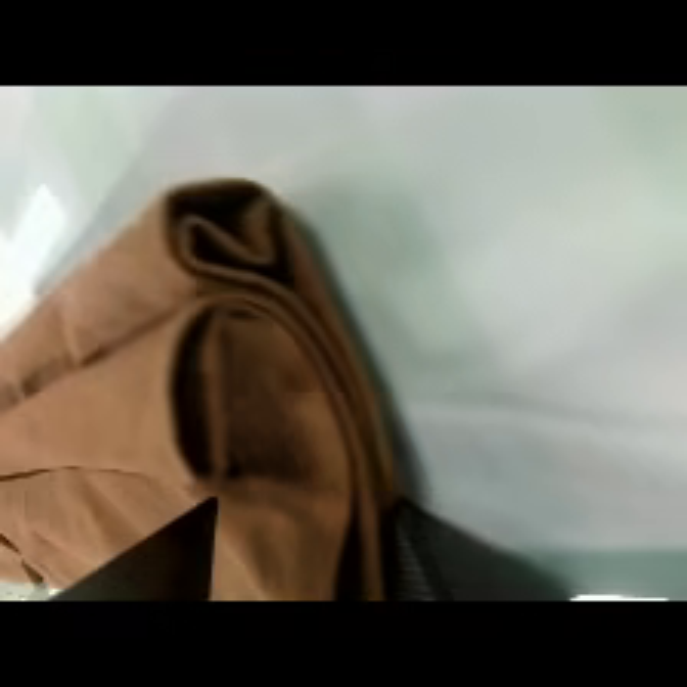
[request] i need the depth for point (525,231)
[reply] ~132 millimetres
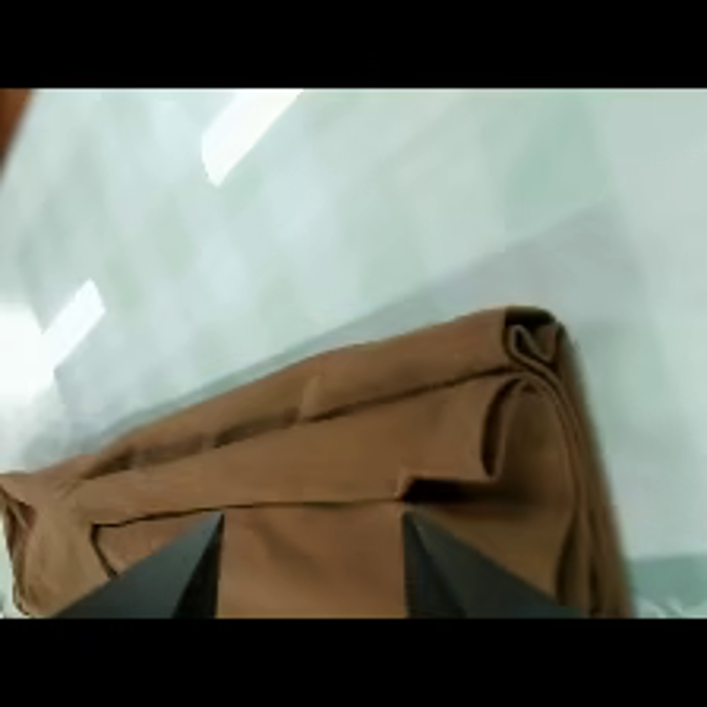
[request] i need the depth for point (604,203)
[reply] ~245 millimetres
